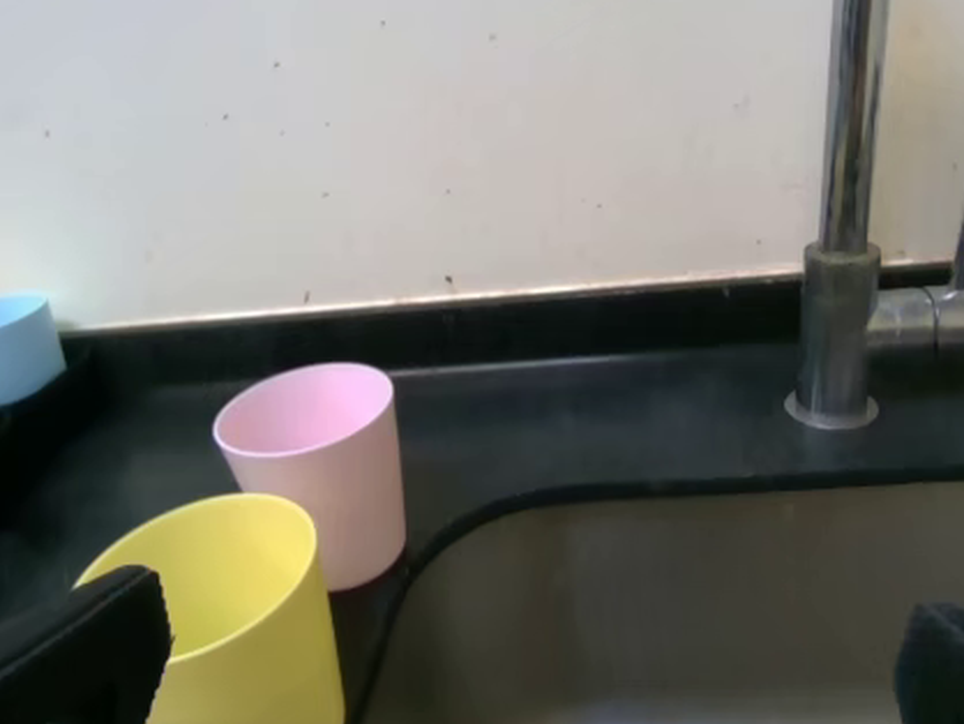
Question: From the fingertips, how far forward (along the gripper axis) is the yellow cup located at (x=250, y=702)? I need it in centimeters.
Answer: 7.5

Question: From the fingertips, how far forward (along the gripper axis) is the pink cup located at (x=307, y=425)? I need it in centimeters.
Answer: 22.2

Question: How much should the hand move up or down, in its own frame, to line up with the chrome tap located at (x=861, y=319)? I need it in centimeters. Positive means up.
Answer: -9.0

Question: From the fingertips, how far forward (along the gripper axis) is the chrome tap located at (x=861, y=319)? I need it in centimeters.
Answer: 28.8

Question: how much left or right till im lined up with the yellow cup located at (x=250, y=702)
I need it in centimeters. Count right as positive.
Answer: -8.4

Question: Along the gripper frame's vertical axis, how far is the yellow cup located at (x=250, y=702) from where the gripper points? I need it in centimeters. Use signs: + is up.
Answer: -11.6

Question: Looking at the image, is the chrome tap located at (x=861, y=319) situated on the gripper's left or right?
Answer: right

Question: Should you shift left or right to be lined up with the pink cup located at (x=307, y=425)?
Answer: left

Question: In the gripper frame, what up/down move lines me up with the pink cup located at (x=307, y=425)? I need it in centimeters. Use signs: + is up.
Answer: -11.6

